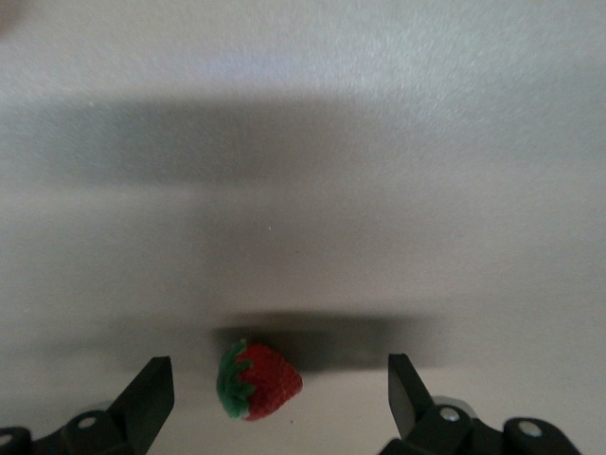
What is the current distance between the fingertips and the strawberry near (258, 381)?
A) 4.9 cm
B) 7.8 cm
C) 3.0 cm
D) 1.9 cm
D)
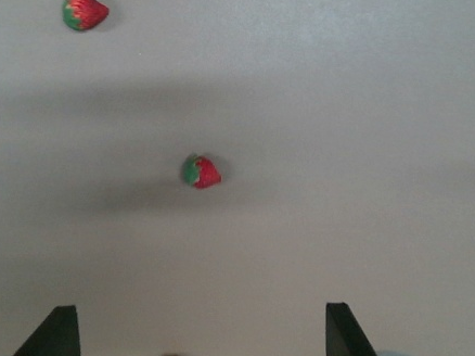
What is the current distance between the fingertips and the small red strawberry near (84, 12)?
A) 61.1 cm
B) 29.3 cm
B)
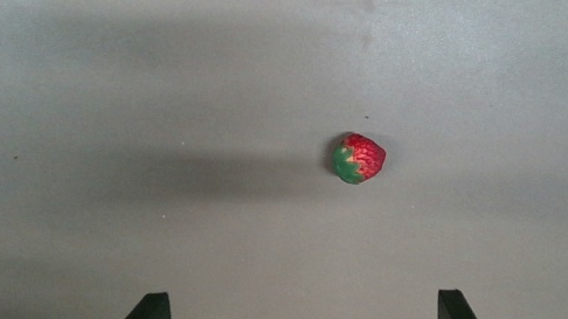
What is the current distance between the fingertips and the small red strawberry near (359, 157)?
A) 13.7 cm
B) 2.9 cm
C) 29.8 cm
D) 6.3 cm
A)
